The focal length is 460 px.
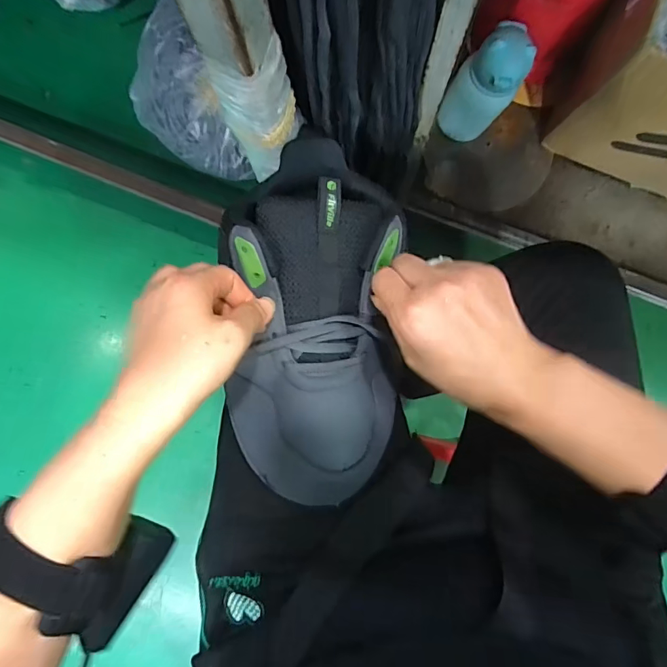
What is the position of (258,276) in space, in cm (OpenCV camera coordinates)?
(-5.1, -3.9, 31.4)

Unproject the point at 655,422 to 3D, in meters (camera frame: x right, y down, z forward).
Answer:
(0.173, 0.048, 0.245)

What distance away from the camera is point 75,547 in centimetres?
21.9

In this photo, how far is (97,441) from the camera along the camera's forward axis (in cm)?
22.6

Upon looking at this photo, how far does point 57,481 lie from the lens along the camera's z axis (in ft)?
0.723

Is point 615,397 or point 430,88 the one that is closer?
point 615,397

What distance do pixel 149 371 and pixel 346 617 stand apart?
0.677 feet

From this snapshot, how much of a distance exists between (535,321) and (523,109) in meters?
0.427

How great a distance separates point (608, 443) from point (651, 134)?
1.618ft

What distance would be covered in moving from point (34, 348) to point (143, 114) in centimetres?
48.3

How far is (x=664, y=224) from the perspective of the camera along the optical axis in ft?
2.354

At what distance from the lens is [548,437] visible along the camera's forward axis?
26.0 cm

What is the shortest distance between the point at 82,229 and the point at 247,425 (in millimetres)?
695

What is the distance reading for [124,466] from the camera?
22.7 centimetres

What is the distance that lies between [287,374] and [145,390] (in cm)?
11.1

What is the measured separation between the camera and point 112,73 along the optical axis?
36.51 inches

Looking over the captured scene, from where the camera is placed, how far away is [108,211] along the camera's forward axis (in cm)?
84.5

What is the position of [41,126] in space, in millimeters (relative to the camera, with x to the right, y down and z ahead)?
(-589, -417, 923)

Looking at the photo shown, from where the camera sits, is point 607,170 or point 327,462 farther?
point 607,170

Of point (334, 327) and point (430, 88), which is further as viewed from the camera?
point (430, 88)

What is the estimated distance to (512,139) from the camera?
0.709m

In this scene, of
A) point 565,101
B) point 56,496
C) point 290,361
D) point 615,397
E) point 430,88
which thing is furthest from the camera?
point 565,101

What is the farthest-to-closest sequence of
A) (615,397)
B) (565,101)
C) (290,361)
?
(565,101)
(290,361)
(615,397)
